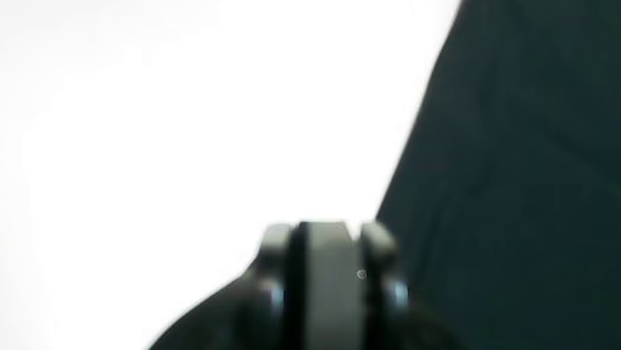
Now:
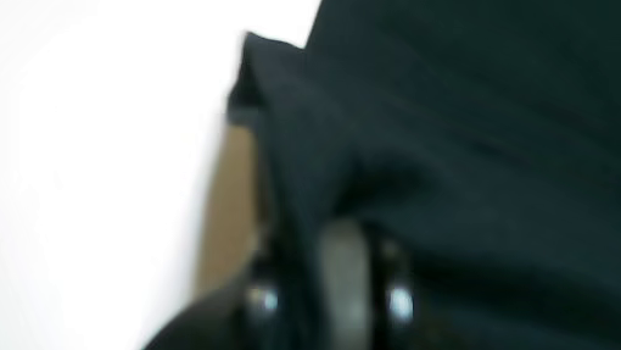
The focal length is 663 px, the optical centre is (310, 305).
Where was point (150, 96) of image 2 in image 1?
[263, 131]
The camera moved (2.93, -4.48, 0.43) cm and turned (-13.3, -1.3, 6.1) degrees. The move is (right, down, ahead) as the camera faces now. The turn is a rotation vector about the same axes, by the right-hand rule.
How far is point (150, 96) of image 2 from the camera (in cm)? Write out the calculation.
In image 1: (263, 131)
Lens distortion: small
With the camera's turn undone = (263, 131) rotated by (13.3, 1.3, -6.1) degrees = (246, -41)
Parallax in y = -41 - 96 = -137 px
Pixels from centre = -41 - 305 = -346 px
Depth = (focal length × move down - pixels from centre × move ahead) / parallax = (663 × (-4.48) - (-346) × 0.43) / (-137) = (-2970.24 - (-148.78)) / (-137) = -2821.46 / (-137) = 20.6 cm
